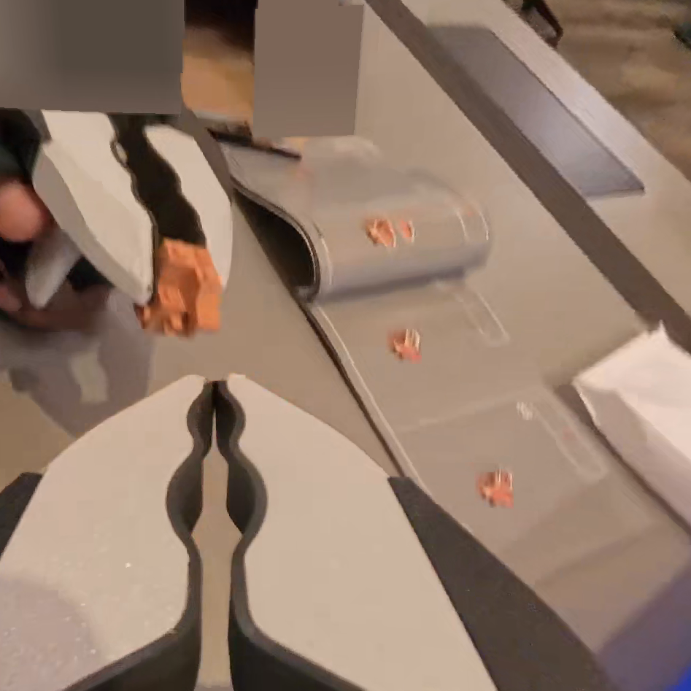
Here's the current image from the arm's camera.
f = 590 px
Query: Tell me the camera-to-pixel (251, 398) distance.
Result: 11.4 cm
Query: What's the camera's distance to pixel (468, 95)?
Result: 60.2 cm
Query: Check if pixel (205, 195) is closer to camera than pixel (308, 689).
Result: No
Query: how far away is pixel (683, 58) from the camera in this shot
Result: 372.4 cm
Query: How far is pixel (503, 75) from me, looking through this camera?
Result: 65.3 cm
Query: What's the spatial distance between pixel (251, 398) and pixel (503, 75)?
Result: 61.8 cm
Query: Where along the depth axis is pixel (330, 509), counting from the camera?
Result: 8.8 cm
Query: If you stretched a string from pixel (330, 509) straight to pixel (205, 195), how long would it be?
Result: 15.3 cm
